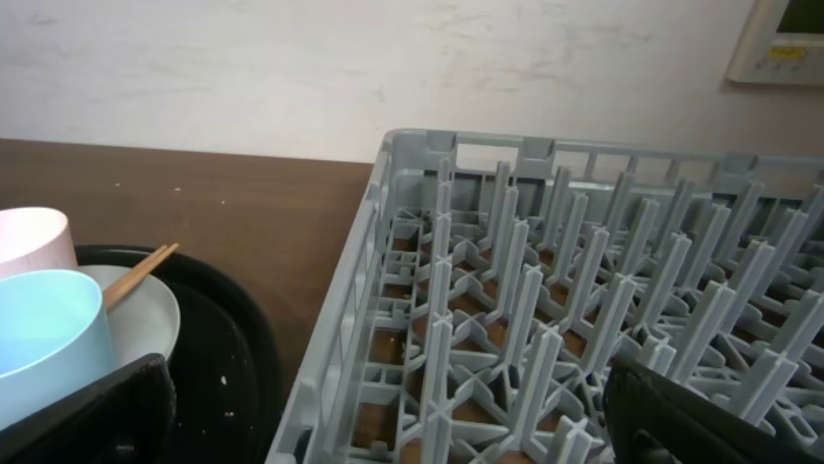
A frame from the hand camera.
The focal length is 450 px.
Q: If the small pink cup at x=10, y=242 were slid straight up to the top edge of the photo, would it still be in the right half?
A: no
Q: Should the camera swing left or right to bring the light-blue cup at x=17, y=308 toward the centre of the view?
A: left
